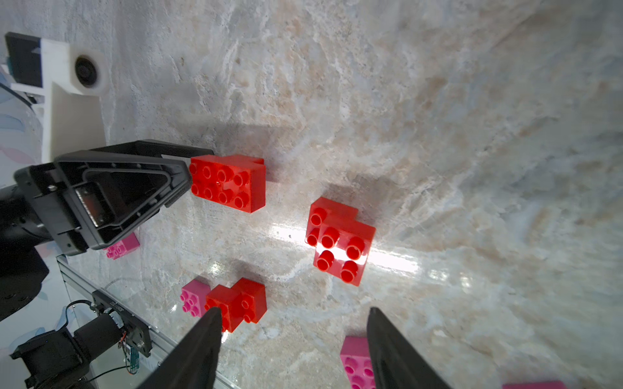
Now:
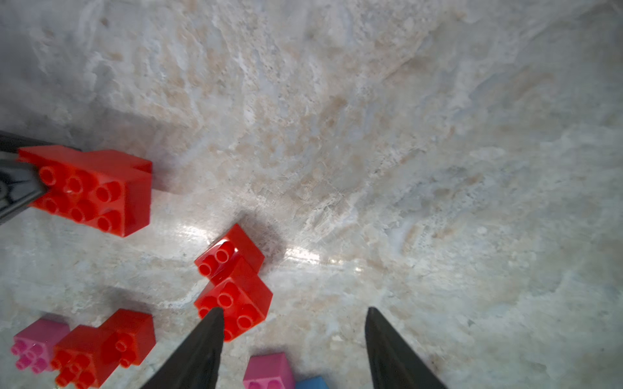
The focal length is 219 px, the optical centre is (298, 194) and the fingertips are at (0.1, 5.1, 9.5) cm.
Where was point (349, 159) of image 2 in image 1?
[451, 139]
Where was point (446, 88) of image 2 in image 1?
[588, 38]
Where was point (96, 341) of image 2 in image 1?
[230, 297]
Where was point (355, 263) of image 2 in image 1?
[461, 251]
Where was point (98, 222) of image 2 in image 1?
[235, 202]
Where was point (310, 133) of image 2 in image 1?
[405, 118]
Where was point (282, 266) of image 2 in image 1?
[376, 250]
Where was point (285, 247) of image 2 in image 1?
[380, 232]
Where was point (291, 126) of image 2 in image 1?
[385, 114]
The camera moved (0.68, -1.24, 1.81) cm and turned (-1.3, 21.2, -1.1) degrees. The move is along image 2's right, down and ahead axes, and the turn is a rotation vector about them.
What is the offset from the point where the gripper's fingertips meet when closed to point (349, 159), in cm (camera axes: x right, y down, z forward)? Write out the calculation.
Same point in image 1: (451, 139)
Lens distortion: small
Without the rotation = (451, 139) rotated by (1.3, -21.2, 1.1) degrees = (353, 145)
Disparity in y = 145 − 159 = -14 px
Pixels from centre = 145 − 194 = -49 px
Depth = (focal length × move down − pixels from centre × move ahead) ÷ disparity = (219 × (-1.24) − (-49) × 1.81) ÷ (-14) = (-271.56 − (-88.69)) ÷ (-14) = -182.87 ÷ (-14) = 13.1 cm
Right of the camera ≈ 3.1 cm
Down from the camera ≈ -1.9 cm
From the fingertips = (right, down, depth) − fingertips = (3.1, -1.9, 13.1) − (0.1, 5.1, 9.5) = (3.0, -7.0, 3.6) cm
Between the fingers? no
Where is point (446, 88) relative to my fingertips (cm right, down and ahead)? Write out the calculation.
Same point in image 1: (588, 38)
Lens distortion: small
Without the rotation = (588, 38) rotated by (1.3, -21.2, 1.1) degrees = (437, 81)
Disparity in x = 437 − 446 = -9 px, too small to triangulate
Depth ≈ 12.0 cm
Right of the camera ≈ 8.2 cm
Down from the camera ≈ -5.4 cm
From the fingertips = (right, down, depth) − fingertips = (8.2, -5.4, 12.0) − (0.1, 5.1, 9.5) = (8.1, -10.5, 2.5) cm
Between the fingers? no
